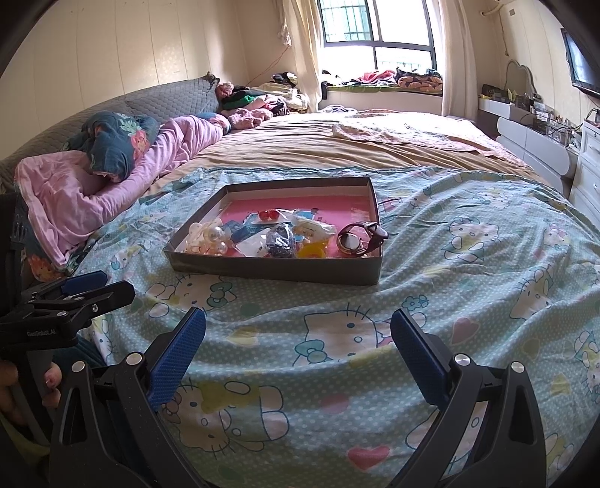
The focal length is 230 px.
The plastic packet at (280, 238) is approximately 0.03 m in width.
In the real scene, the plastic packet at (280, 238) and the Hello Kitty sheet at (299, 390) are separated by 0.18 m, point to point.
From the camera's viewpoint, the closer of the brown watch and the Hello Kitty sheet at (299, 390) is the Hello Kitty sheet.
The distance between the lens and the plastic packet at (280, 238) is 0.28 m.
